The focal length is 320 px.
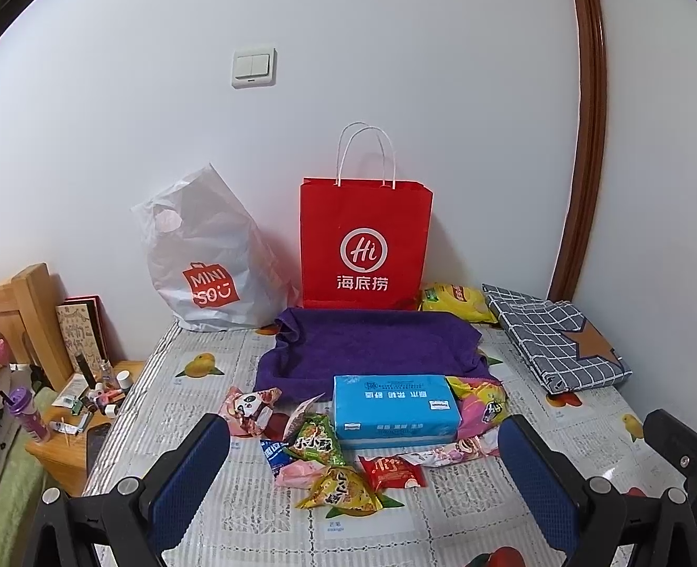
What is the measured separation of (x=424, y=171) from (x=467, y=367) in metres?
0.419

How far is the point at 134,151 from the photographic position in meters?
0.569

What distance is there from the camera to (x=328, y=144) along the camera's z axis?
622 millimetres

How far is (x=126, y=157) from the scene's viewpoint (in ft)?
1.876

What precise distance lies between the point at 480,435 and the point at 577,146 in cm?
76.0

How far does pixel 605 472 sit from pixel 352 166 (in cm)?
71.6

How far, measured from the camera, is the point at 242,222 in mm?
527

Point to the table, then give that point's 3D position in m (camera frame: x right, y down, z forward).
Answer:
(370, 553), at (0.019, 0.268, 0.238)

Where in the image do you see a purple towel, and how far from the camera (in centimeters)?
[370, 349], 56.7 centimeters

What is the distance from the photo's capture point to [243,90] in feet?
1.820

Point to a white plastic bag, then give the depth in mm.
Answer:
[208,270], 535 mm

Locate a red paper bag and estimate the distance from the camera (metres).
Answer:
[366,244], 0.581 metres

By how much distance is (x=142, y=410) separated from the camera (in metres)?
0.395

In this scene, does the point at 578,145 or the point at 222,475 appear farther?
the point at 578,145

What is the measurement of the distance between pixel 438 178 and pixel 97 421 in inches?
37.89

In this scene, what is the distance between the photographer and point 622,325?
1.773ft

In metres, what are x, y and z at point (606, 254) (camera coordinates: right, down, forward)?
(0.634, -0.095, 0.611)

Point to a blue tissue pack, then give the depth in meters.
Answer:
[394, 412], 0.359 meters

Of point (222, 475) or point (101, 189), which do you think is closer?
point (222, 475)

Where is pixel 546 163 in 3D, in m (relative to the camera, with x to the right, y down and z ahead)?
(0.488, -0.319, 0.659)

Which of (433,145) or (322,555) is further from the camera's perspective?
(433,145)

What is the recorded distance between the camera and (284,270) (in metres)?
0.717
